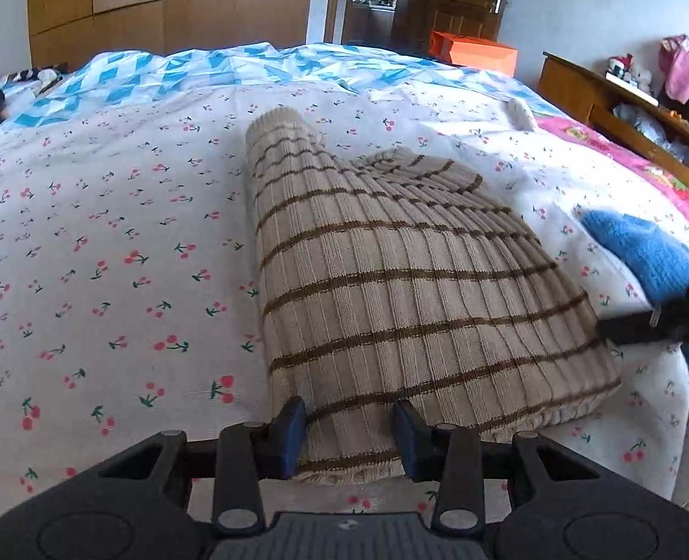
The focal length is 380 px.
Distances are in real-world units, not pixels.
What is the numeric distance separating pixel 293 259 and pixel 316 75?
0.66 meters

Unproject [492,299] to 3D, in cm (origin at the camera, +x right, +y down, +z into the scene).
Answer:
(7.9, 0.9, 19.1)

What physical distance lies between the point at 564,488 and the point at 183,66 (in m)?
0.97

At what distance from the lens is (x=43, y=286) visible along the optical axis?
20.8cm

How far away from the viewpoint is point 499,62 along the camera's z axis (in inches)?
41.98

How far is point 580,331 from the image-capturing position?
187 mm

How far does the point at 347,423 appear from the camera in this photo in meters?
0.14

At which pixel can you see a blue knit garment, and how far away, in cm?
[656,262], 26.3 cm

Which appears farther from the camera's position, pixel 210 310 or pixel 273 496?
pixel 210 310

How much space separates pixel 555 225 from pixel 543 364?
208 mm

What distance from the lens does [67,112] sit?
514 millimetres

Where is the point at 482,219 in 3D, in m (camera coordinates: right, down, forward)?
(0.095, -0.043, 0.247)

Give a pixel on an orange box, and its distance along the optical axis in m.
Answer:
(475,51), 1.049 m

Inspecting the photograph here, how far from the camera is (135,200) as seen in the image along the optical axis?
29.4cm

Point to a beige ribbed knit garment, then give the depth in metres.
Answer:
(394, 283), 0.177 metres

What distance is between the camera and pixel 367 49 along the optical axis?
1117 mm

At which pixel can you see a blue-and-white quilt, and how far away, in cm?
[192,71], 67.7 cm

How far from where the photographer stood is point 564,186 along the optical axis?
378mm

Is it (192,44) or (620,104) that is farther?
(192,44)

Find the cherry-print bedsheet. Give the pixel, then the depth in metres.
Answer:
(91, 272), 0.223 metres

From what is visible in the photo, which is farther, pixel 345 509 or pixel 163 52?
pixel 163 52

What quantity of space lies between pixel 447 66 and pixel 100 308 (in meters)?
1.19
